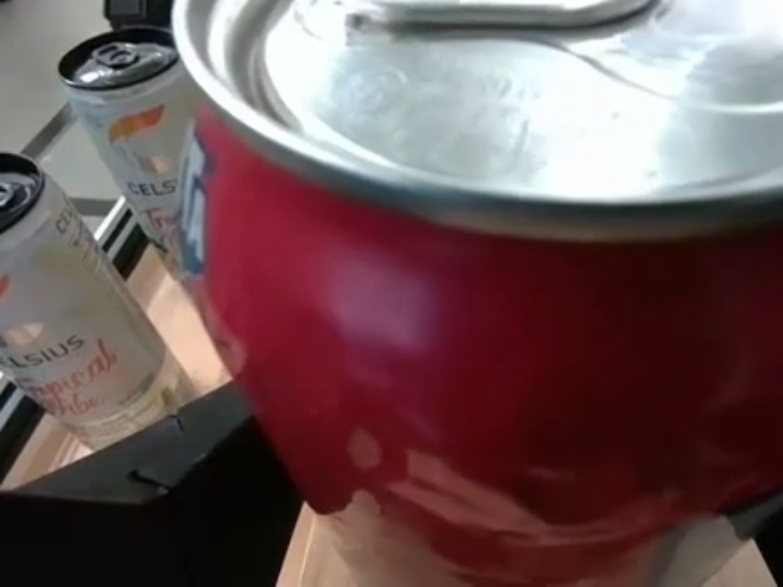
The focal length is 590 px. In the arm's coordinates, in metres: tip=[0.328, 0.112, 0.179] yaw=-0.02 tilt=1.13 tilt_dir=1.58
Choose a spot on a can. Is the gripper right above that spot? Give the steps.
Can: at (568, 262)
Going straight down, the gripper lands at: (517, 368)
Offset right in the picture ~ 0.003 m
Offset up in the picture ~ -0.029 m (as if seen from straight overhead; perspective puts the point's pixel above the landing spot)
Picture right, in the arm's axes = (cos(yaw), sin(yaw)) = (cos(-0.02), sin(-0.02)) = (1.000, -0.020)
Picture up, in the arm's axes = (-sin(yaw), cos(yaw)) = (0.020, 1.000)
Move = offset right * picture right + offset up * picture up = 0.003 * (1.000, -0.020) + (-0.029) * (0.020, 1.000) = (0.002, -0.029) m
Goal = tip + move = (0.328, 0.112) + (0.002, -0.029) = (0.330, 0.083) m
Length of the move = sqrt(0.002**2 + (-0.029)**2) = 0.029 m
Lined up (within 0.02 m)? 0.029 >= 0.02, so no
